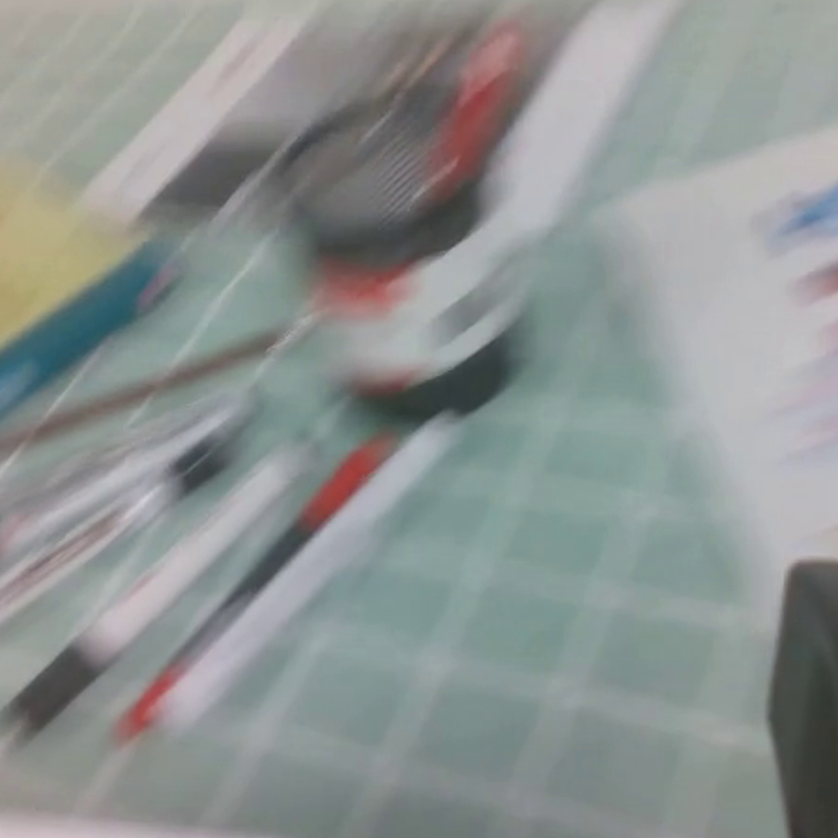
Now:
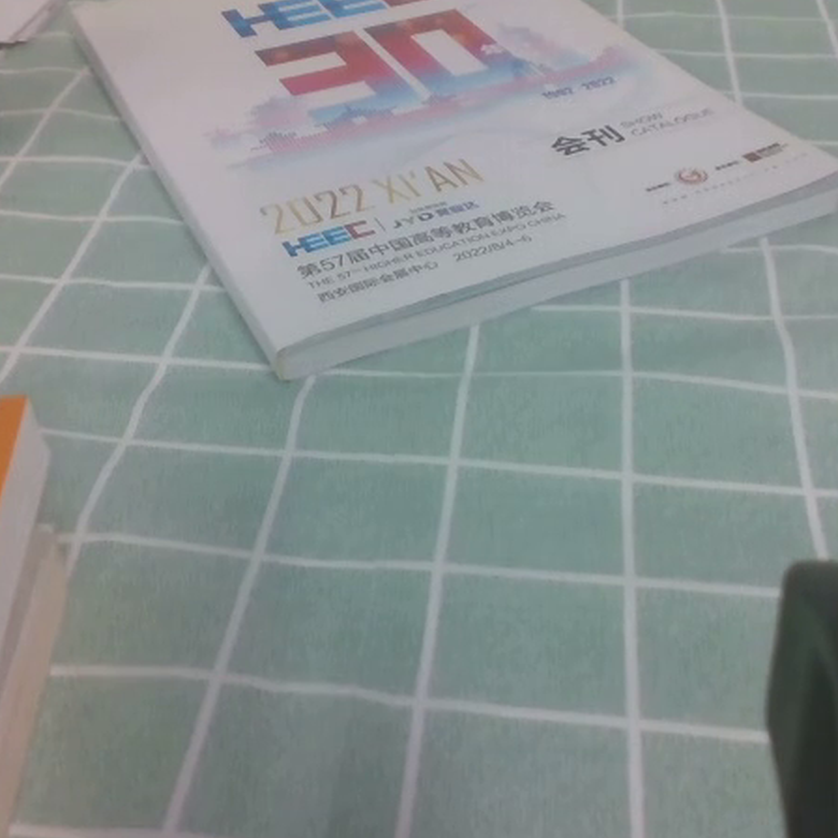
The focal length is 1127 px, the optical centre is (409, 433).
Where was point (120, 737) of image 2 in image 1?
out of view
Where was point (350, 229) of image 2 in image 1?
out of view
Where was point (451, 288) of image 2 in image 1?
out of view
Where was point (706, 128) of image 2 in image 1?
out of view
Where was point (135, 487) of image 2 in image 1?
out of view
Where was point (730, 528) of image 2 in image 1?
out of view
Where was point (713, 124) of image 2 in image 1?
out of view
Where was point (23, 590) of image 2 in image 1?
out of view
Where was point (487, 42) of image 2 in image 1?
out of view
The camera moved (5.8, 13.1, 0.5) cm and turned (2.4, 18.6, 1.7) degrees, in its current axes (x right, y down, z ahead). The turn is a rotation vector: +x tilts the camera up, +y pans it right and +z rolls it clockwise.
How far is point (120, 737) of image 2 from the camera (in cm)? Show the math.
In image 1: out of view, so can't triangulate
Depth by eye ≈ 25.6 cm
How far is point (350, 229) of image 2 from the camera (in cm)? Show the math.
In image 1: out of view, so can't triangulate
Depth by eye ≈ 39.3 cm
